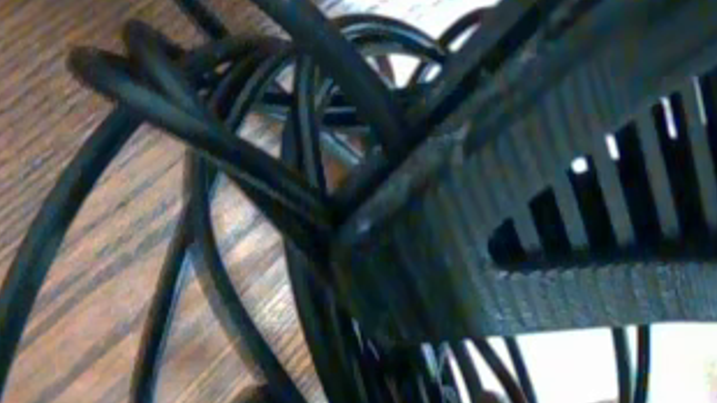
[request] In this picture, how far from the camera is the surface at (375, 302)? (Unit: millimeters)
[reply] 82
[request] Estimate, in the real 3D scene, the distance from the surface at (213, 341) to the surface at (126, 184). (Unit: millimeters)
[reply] 39
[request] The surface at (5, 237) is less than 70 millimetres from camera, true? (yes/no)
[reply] no
